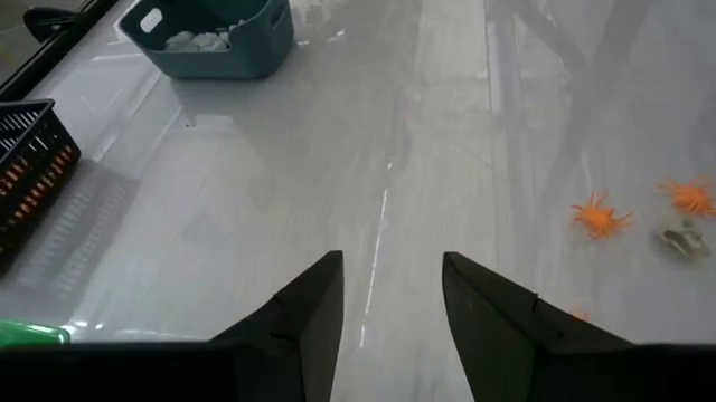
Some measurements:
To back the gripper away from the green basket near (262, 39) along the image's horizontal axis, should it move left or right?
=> right
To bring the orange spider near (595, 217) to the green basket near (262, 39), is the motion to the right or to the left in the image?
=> left
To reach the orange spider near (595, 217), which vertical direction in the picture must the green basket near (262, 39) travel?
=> down
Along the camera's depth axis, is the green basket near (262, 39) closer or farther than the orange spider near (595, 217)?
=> farther
